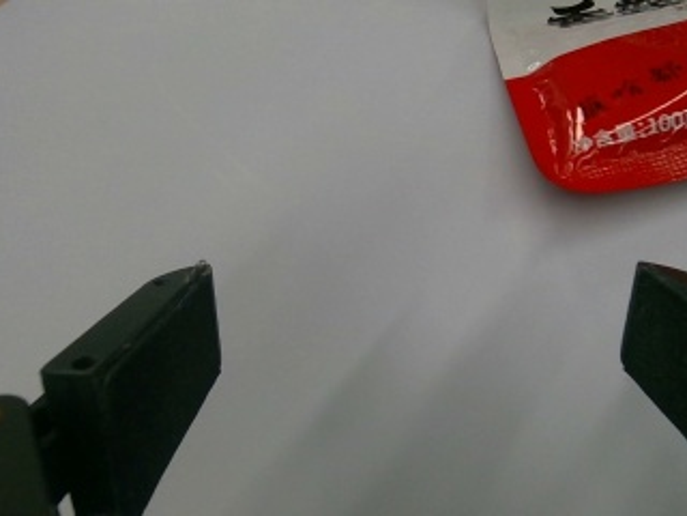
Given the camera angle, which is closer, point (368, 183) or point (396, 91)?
point (368, 183)

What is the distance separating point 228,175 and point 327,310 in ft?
0.259

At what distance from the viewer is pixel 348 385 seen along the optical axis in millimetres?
138

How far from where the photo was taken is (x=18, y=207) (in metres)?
0.219

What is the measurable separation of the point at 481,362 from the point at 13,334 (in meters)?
0.171

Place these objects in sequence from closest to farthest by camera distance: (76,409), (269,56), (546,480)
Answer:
(76,409) < (546,480) < (269,56)

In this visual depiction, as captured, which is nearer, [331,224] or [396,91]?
[331,224]

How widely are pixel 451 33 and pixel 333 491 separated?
7.47 inches

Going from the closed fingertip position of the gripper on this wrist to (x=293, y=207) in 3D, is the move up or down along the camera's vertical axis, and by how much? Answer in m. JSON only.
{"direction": "up", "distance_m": 0.027}

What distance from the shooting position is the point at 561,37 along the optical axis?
0.176 meters

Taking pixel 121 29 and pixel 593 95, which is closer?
pixel 593 95

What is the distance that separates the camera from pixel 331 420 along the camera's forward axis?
135 millimetres

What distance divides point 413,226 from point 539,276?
4.5 cm

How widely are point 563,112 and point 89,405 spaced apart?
0.490 ft

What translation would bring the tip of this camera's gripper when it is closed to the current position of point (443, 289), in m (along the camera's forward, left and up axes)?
(0.034, -0.016, -0.002)

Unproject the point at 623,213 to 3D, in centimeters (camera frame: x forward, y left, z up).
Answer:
(14.3, -8.9, 1.4)

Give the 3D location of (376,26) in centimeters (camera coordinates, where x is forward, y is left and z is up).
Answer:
(22.2, -1.6, 11.1)

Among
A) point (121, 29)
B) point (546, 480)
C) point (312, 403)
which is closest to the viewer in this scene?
point (546, 480)

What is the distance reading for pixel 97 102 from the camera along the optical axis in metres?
0.246

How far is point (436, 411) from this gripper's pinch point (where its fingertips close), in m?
0.040

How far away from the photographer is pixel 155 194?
7.91 inches

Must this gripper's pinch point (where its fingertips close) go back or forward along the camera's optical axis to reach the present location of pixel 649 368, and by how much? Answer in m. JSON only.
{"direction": "back", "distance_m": 0.028}

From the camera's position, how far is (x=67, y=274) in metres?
0.190

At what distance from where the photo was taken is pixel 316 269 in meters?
0.162

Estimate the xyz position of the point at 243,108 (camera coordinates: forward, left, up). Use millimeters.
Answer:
(215, 45, 68)

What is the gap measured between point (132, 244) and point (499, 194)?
0.466ft

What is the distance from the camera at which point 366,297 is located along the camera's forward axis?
151 mm
